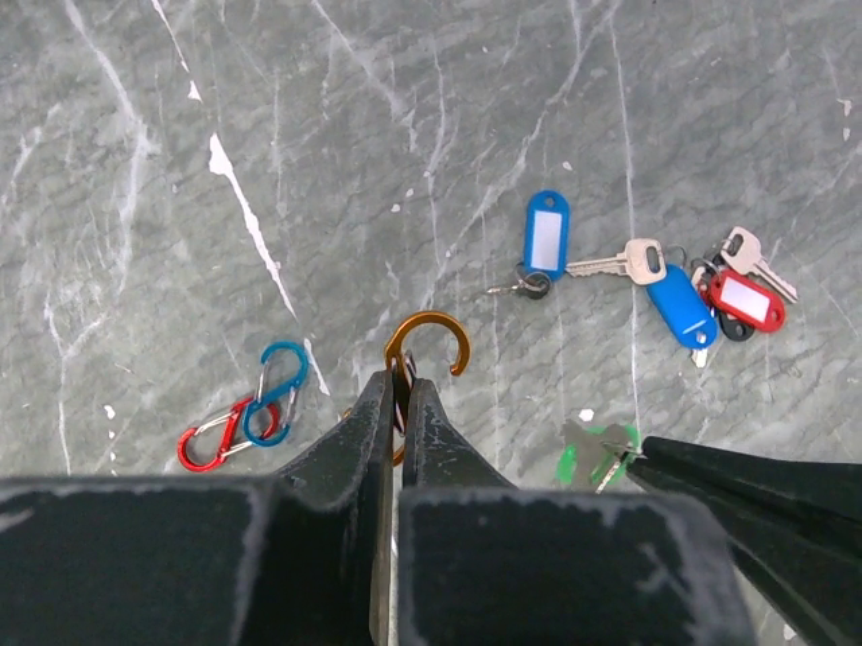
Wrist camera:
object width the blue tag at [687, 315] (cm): 2.3
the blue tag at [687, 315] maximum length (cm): 4.1
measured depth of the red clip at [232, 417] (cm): 25.7
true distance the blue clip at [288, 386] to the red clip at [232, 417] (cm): 3.1
